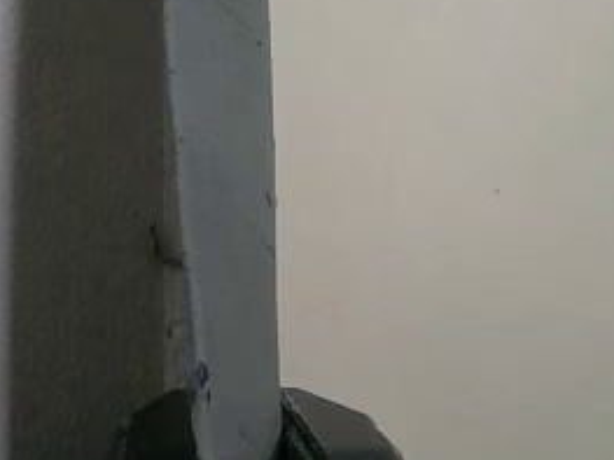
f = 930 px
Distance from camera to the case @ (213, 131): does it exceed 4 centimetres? yes
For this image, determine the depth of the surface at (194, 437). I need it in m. 0.076 metres
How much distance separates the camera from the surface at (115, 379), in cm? 9.7 centimetres
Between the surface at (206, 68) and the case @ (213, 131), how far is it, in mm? 7 millimetres
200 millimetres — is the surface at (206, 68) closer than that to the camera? yes
